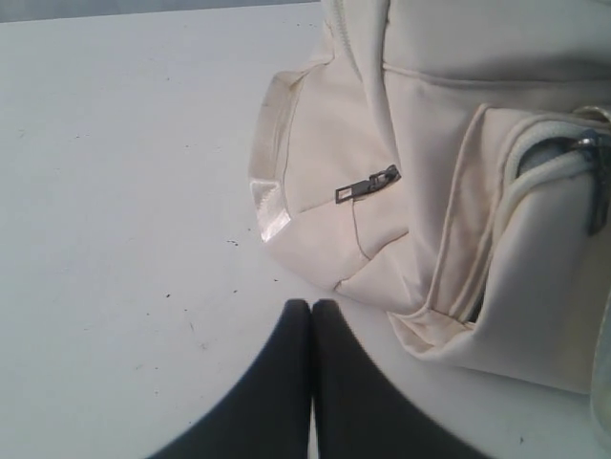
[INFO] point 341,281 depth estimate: 25 cm
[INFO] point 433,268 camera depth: 19 cm
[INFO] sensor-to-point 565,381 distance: 19 cm
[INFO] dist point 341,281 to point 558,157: 13 cm
